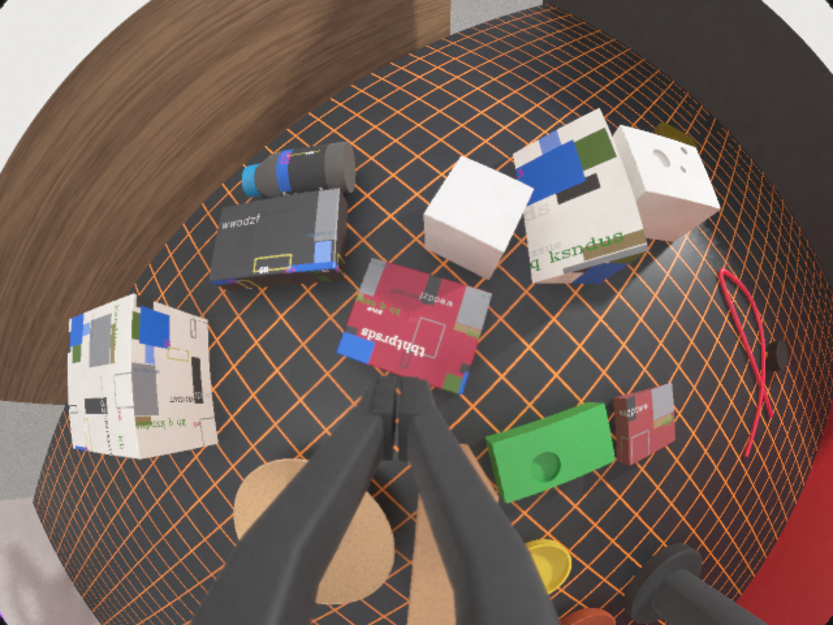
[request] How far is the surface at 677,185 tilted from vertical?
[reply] 90°
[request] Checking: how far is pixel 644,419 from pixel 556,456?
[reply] 85 millimetres
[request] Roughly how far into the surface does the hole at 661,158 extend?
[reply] 4 millimetres
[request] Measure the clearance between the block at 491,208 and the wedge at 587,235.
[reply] 8 millimetres
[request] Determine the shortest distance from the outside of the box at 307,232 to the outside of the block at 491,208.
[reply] 64 millimetres
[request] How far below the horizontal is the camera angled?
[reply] 77°
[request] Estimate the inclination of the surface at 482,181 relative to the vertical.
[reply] 90°
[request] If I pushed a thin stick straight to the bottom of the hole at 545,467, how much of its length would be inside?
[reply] 6 millimetres
